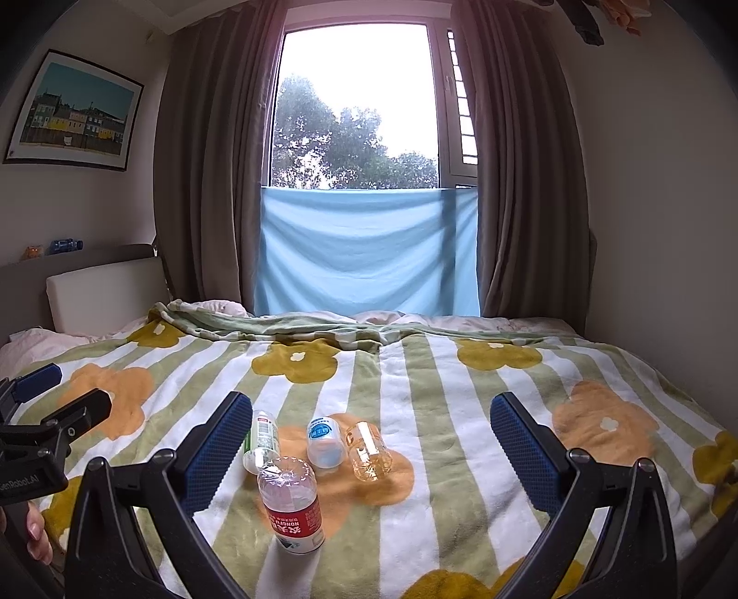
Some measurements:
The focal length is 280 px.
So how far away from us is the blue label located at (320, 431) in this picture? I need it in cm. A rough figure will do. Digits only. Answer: 42
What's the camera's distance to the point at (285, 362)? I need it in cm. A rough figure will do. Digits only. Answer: 75
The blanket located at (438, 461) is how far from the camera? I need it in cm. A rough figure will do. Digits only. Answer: 41
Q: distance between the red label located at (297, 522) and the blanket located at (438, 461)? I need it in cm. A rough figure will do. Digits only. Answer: 26
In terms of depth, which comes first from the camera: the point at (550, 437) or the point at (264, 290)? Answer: point at (550, 437)
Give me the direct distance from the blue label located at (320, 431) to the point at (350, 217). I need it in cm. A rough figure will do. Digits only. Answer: 107
